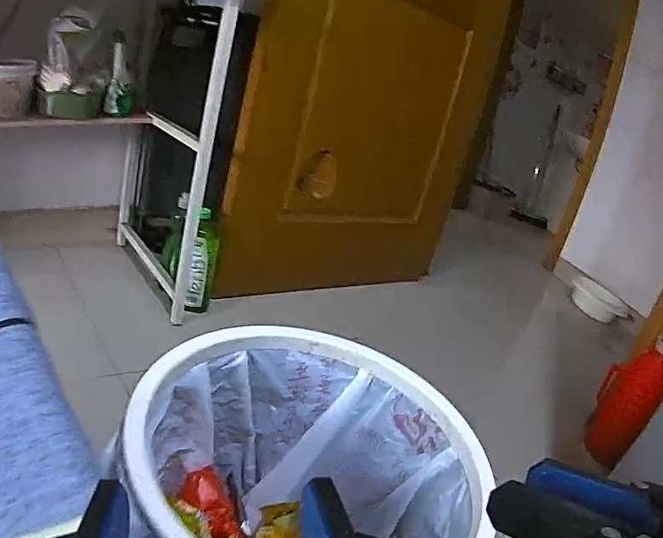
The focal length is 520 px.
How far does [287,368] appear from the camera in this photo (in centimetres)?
40.0

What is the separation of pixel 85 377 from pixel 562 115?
3.68 metres

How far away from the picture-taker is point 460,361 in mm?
1331

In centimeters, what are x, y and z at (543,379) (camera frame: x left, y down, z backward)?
(-62.6, 28.9, -140.1)

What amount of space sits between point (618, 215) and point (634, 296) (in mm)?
377

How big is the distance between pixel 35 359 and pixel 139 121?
3.109 feet

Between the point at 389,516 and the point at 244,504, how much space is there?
12.2 centimetres

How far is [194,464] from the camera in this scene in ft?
1.22

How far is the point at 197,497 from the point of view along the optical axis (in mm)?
357

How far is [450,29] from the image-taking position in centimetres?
129.0

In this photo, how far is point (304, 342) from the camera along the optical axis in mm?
401

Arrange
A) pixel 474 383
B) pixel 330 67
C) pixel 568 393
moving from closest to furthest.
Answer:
pixel 330 67 < pixel 474 383 < pixel 568 393

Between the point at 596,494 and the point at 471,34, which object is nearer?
the point at 596,494

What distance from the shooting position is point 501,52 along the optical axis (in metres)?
2.65

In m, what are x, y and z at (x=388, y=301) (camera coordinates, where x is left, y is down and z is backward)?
(-0.166, 0.092, -1.506)

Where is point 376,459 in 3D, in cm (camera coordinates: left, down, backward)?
(-4.0, 15.0, -39.8)

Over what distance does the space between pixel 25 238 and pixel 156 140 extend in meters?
0.43

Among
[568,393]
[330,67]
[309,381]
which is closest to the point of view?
[309,381]

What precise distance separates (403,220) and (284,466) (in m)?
1.19

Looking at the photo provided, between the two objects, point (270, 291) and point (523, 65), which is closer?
point (270, 291)

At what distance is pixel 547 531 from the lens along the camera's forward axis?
0.14m

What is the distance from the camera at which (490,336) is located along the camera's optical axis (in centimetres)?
154.1

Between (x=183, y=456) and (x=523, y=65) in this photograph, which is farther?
(x=523, y=65)
